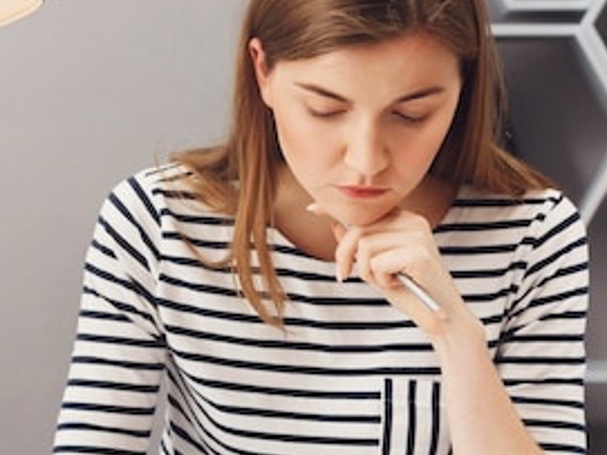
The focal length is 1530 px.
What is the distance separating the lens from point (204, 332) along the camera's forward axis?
149 cm

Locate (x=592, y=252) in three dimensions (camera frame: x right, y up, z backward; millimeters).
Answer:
(482, -41, -2549)

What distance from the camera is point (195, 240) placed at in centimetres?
151

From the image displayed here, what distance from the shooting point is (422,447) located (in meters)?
1.47

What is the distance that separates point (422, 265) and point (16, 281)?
4.28ft

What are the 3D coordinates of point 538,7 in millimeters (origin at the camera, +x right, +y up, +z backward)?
(353, 328, -2313)

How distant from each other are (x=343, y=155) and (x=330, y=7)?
0.42 feet

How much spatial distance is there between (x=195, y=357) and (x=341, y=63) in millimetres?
339

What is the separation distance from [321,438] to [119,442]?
194 millimetres

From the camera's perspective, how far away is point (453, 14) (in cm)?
138

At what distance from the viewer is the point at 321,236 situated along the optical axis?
153 centimetres

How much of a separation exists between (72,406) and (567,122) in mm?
1337

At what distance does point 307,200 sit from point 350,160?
0.76 ft

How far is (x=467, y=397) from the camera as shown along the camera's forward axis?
4.41 feet

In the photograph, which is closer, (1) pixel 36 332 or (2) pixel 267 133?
(2) pixel 267 133

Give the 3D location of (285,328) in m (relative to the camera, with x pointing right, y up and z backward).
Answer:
(-0.02, -0.10, -1.49)

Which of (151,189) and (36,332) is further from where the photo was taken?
(36,332)

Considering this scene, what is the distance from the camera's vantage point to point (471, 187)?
158cm

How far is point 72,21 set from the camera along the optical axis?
249 cm

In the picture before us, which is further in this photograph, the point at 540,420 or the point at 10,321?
the point at 10,321

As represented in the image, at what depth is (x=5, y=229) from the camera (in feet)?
8.20
